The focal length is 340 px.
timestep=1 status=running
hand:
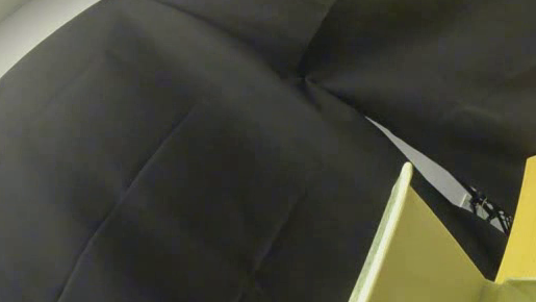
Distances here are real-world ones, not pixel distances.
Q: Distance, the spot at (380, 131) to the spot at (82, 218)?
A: 79.8 centimeters
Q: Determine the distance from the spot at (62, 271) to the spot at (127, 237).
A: 19.3 centimeters
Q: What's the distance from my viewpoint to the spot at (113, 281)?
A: 66.0 centimeters
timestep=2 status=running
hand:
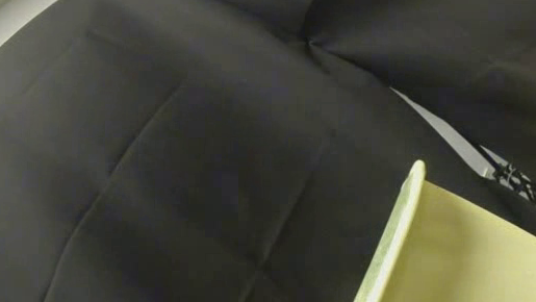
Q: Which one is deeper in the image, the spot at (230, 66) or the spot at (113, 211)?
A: the spot at (230, 66)
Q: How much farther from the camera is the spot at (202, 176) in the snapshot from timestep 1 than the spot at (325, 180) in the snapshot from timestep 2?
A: 10.6 centimeters
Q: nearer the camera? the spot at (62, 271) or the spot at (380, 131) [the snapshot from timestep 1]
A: the spot at (62, 271)
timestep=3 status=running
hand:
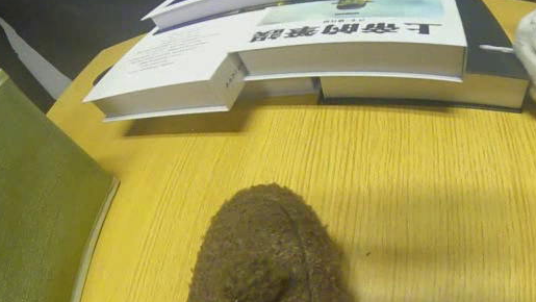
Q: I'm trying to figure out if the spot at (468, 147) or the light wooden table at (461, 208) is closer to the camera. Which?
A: the light wooden table at (461, 208)
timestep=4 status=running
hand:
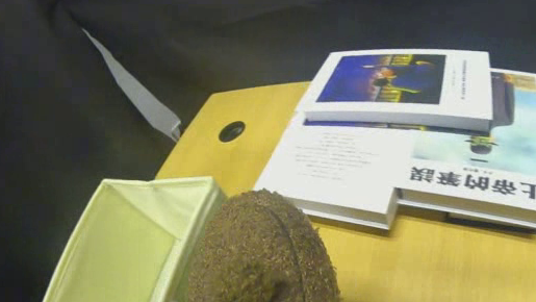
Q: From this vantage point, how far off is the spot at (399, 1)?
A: 51.0 centimeters
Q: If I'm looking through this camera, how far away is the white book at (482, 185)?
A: 27.5 centimeters
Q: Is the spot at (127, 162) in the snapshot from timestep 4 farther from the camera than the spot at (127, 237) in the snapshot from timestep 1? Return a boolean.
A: true
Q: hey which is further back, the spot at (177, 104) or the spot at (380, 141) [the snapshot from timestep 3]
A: the spot at (177, 104)
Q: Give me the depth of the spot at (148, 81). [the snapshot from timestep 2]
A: 74.9 centimeters
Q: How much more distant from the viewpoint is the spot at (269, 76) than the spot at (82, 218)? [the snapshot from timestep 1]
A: 20.5 centimeters
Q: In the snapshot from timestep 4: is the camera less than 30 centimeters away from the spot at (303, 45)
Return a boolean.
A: false
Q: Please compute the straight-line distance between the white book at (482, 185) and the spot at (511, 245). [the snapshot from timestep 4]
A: 9.0 centimeters
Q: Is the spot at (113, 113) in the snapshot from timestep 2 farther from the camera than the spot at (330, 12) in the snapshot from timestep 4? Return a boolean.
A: true
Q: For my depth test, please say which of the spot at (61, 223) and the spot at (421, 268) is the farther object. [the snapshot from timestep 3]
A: the spot at (61, 223)
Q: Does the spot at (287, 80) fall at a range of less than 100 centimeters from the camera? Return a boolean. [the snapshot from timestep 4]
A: true
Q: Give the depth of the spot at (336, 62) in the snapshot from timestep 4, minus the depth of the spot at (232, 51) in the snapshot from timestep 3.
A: 24.2 centimeters
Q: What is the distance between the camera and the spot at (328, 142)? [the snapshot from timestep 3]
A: 25.0 centimeters
